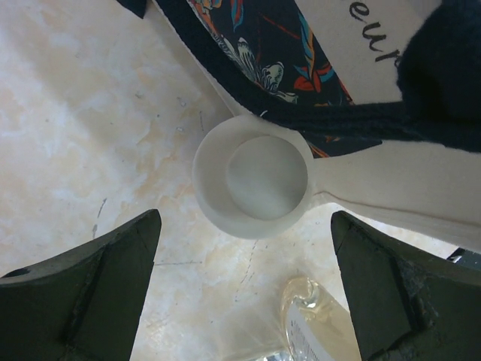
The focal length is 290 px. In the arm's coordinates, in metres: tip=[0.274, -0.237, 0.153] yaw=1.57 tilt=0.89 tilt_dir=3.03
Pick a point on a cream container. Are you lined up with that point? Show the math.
Cream container: at (252, 177)
Going straight down, the gripper lands at: (246, 218)
Offset right in the image ~ 0.001 m
Offset up in the image ~ 0.021 m
Image right, in the arm's axes = (cos(yaw), sin(yaw)) = (cos(1.57), sin(1.57)) = (0.001, 1.000)
Image up, in the arm's axes = (-sin(yaw), cos(yaw)) = (-1.000, 0.001)
Move = offset right * image right + offset up * image up = 0.001 * (0.001, 1.000) + 0.021 * (-1.000, 0.001) = (-0.021, 0.001) m
New position = tip + move = (0.274, -0.237) + (-0.021, 0.001) = (0.253, -0.236) m
Length of the move = sqrt((-0.021)**2 + 0.001**2) = 0.021 m
Lined up (within 0.02 m)? 0.021 >= 0.02, so no
